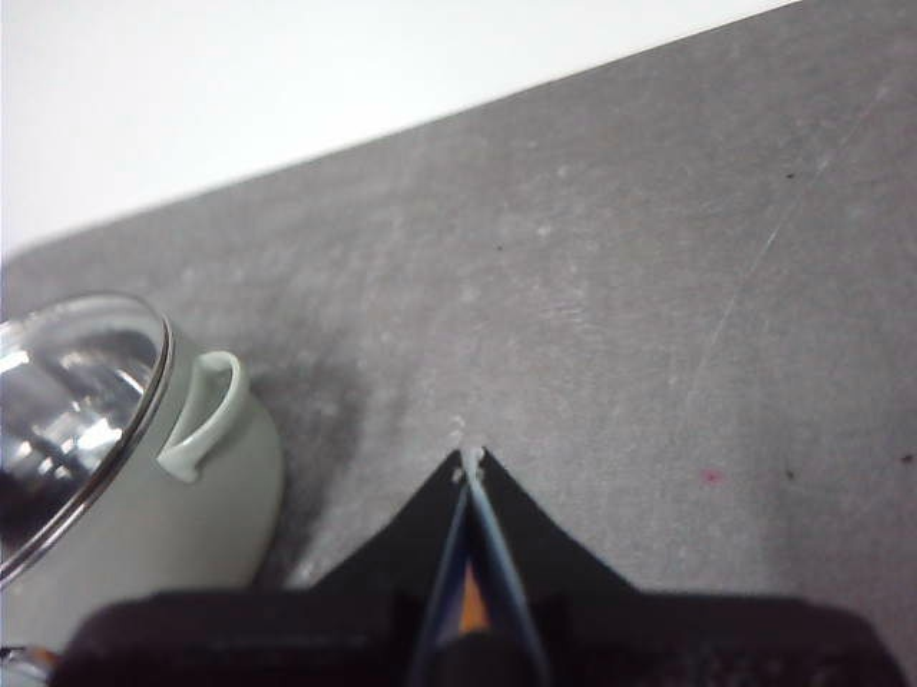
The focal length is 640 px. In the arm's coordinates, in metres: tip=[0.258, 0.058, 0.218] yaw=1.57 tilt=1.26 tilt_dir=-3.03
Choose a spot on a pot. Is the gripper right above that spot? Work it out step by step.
Pot: at (202, 515)
Going straight down, the gripper lands: below the picture
Offset right in the picture: about -0.189 m
Offset up in the picture: about 0.114 m
Picture right, in the arm's axes = (cos(yaw), sin(yaw)) = (cos(1.57), sin(1.57)) = (0.001, 1.000)
Picture up, in the arm's axes = (-sin(yaw), cos(yaw)) = (-1.000, 0.001)
Move = offset right * picture right + offset up * picture up = -0.189 * (0.001, 1.000) + 0.114 * (-1.000, 0.001) = (-0.114, -0.189) m
Goal = tip + move = (0.258, 0.058) + (-0.114, -0.189) = (0.144, -0.131) m
Length of the move = sqrt((-0.114)^2 + (-0.189)^2) = 0.221 m
Lined up (within 0.02 m)? 0.221 >= 0.02, so no
